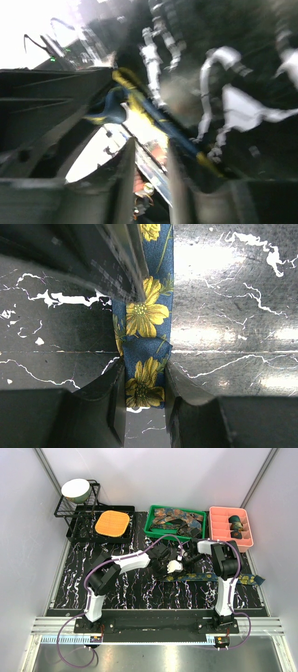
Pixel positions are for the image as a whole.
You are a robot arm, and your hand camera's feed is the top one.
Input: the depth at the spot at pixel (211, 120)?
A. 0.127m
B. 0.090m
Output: B.
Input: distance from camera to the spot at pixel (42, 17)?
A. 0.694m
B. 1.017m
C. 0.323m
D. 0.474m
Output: C.
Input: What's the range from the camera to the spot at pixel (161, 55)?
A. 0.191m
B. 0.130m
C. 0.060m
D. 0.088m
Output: D.
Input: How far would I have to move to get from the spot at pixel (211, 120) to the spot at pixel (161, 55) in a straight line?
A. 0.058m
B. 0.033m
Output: B.
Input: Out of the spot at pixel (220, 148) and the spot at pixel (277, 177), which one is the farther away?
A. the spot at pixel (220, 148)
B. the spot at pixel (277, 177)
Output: A.
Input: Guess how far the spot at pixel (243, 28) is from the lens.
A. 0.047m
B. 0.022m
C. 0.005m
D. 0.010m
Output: A.
